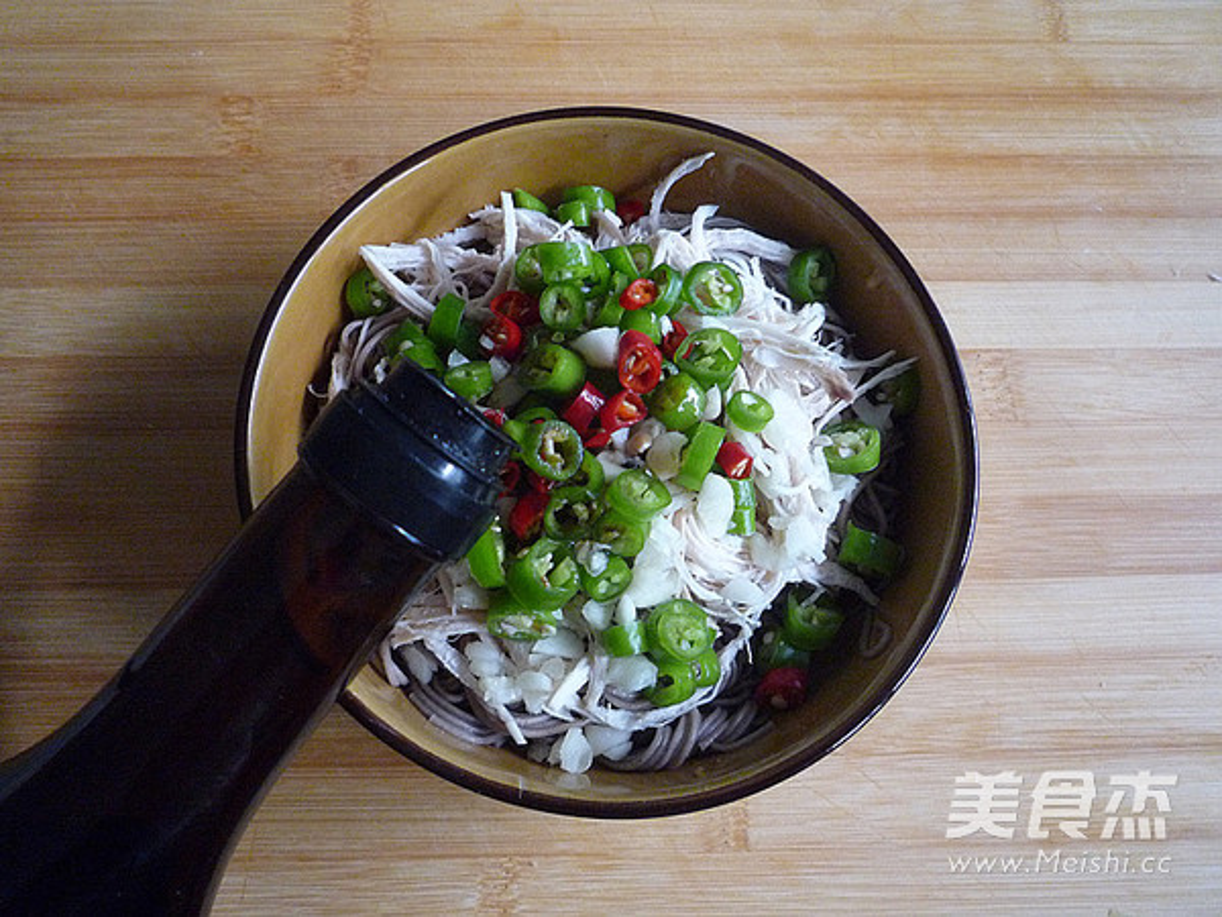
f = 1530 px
**Question:** For this image, determine the depth of the surface at (862, 351).
A: 20 cm B: 39 cm C: 11 cm D: 76 cm
**Answer:** B: 39 cm

**Question:** Please report the distance between the lens and the bowl rim near (925, 626).
A: 67 cm B: 34 cm
**Answer:** B: 34 cm

**Question:** Need depth of the brown glazed bowl near (768, 212) from the camera.
A: 25 cm B: 60 cm C: 39 cm D: 92 cm
**Answer:** C: 39 cm

